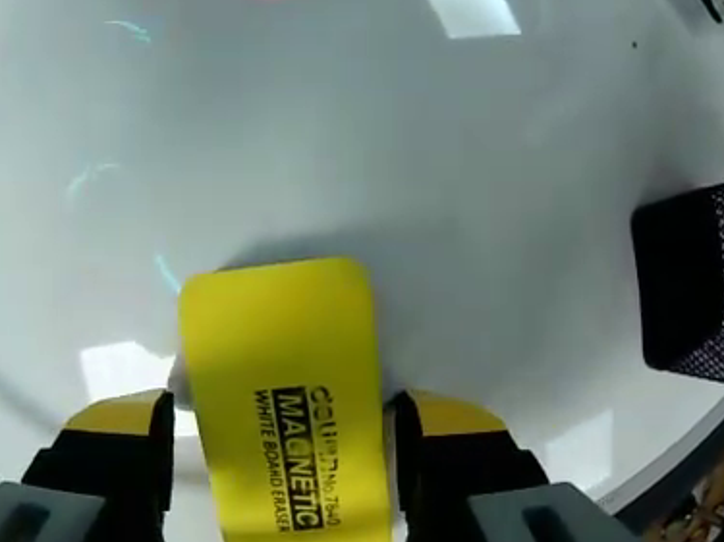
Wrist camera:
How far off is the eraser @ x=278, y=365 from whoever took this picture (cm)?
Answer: 8.8 centimeters
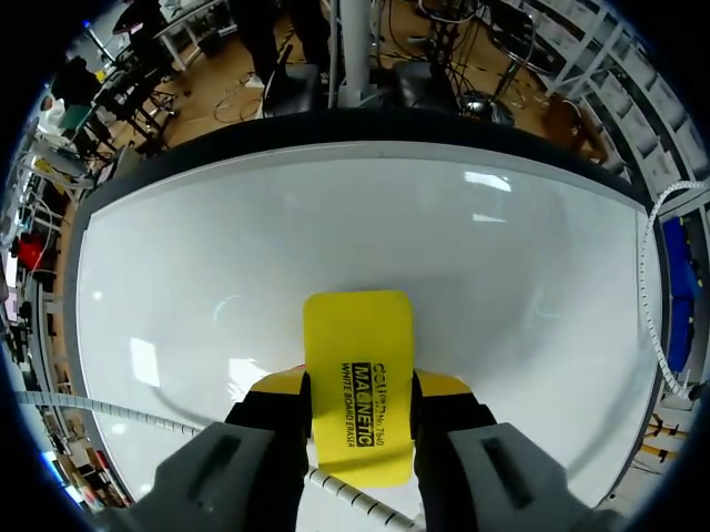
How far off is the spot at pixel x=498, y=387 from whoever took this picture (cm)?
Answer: 11.8 centimeters
